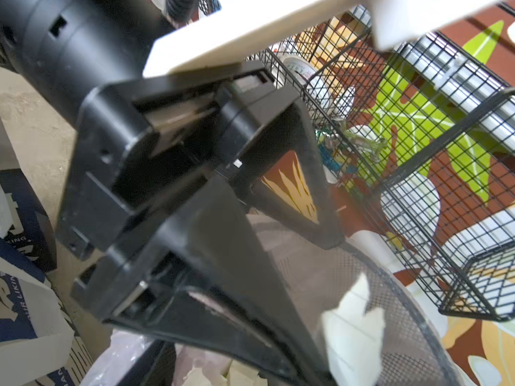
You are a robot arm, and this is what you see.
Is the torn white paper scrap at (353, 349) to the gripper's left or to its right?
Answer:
right
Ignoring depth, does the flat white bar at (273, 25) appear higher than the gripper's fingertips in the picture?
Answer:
yes
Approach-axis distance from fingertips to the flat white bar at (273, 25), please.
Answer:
11 millimeters
